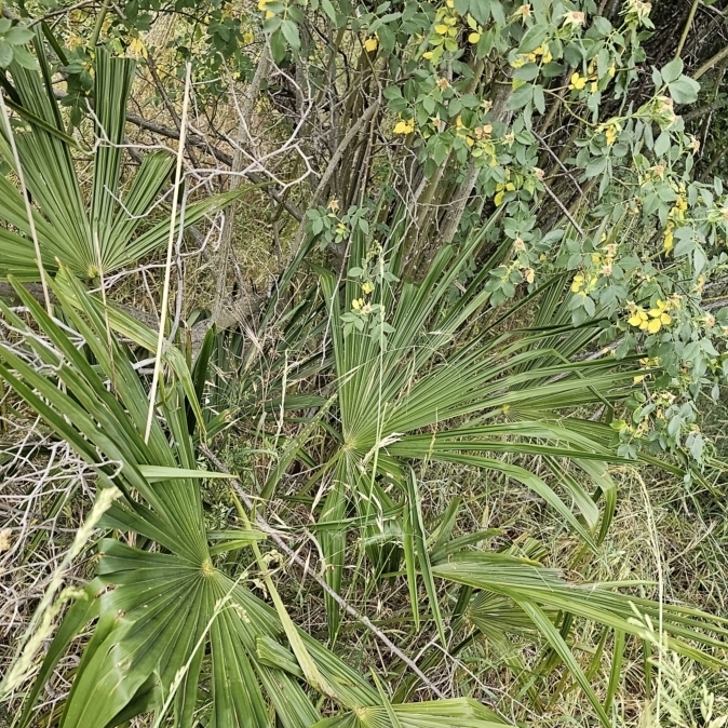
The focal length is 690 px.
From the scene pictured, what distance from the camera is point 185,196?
113 cm

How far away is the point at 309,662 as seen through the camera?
3.15 ft

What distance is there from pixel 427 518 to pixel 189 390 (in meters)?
0.95

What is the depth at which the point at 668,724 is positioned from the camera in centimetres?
170

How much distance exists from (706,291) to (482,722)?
5.49ft

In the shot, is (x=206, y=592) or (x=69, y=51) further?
(x=69, y=51)

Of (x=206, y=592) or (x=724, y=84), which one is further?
(x=724, y=84)

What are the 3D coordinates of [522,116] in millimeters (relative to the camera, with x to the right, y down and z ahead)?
(257, -401, 1123)

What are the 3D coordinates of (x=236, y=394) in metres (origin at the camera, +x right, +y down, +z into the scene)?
(-0.31, 0.08, 1.67)

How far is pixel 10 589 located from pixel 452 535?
1.07 meters

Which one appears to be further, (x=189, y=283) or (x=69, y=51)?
(x=189, y=283)

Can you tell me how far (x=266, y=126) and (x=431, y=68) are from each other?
3.85ft

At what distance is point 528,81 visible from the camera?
1.10 m

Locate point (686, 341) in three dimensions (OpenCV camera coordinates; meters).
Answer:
(0.58, -0.04, 1.22)

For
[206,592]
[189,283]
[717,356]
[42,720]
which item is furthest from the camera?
[189,283]

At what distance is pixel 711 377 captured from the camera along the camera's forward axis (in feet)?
5.54

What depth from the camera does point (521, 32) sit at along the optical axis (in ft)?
4.30

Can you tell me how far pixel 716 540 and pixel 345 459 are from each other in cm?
129

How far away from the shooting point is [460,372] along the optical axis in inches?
57.7

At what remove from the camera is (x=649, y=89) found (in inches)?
79.2

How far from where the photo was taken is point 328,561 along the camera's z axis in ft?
4.36

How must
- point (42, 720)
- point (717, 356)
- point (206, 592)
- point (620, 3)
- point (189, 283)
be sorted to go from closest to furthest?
point (206, 592), point (717, 356), point (42, 720), point (620, 3), point (189, 283)

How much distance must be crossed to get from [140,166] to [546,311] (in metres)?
0.98
